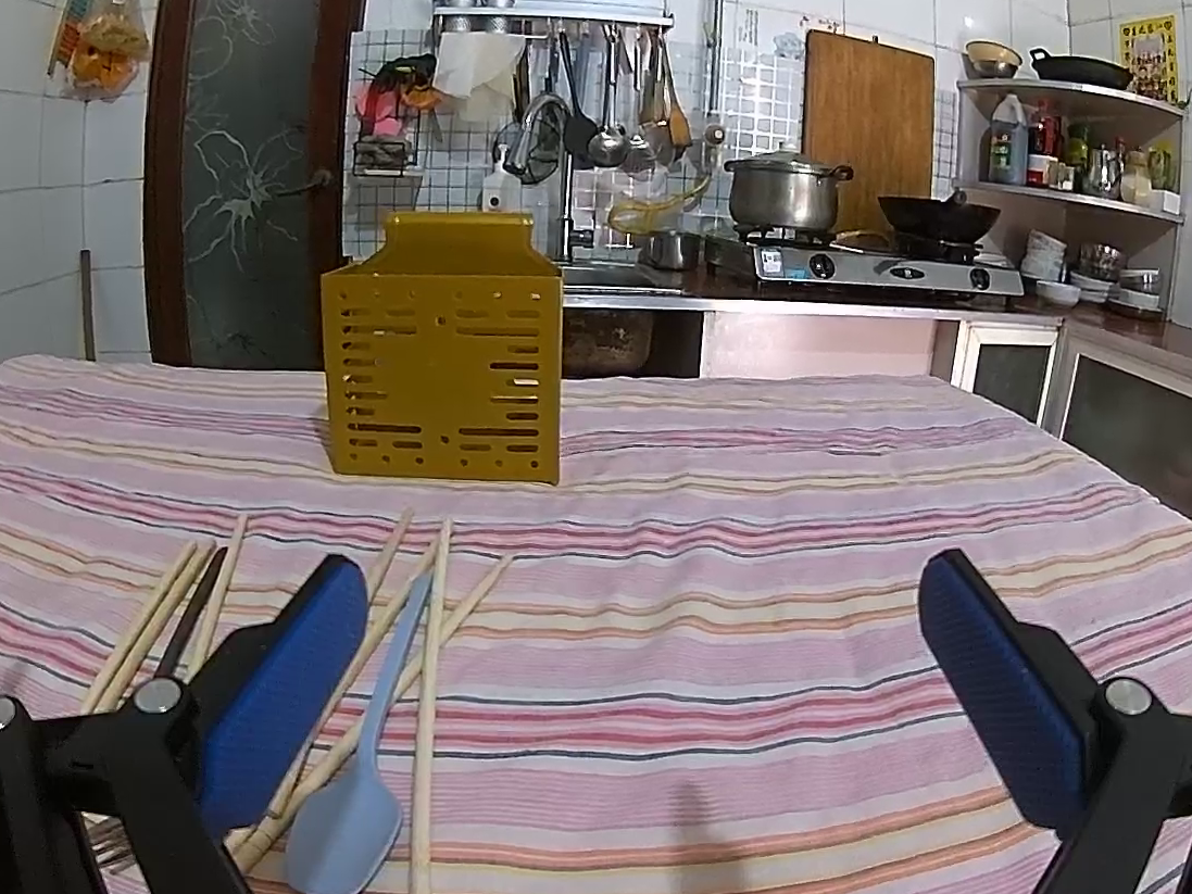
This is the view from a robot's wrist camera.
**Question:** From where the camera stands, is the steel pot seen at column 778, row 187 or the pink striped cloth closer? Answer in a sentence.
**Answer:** The pink striped cloth is the nearer one.

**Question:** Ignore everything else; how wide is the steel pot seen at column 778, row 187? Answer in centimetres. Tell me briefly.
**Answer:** Looks like 23 cm.

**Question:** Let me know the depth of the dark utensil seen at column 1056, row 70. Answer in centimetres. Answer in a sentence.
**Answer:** The depth is 154 cm.

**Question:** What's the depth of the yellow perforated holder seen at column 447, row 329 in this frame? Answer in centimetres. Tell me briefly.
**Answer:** 39 cm from the camera.

